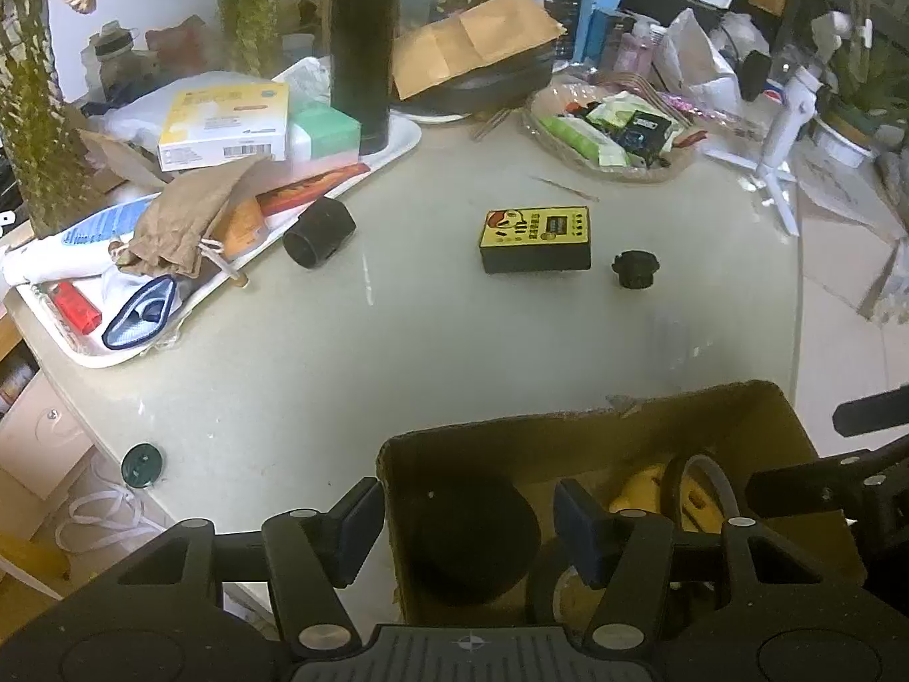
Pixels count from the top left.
Let me check the distance from the table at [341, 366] to the yellow-faced box at [535, 240]. [m]
My estimate is 0.173 m.
Pick the nearer of the black knob and the table.
That would be the table.
What's the spatial distance between the black knob at [636, 269] and the small black cylinder at [319, 235]? [m]
I get 0.254 m.
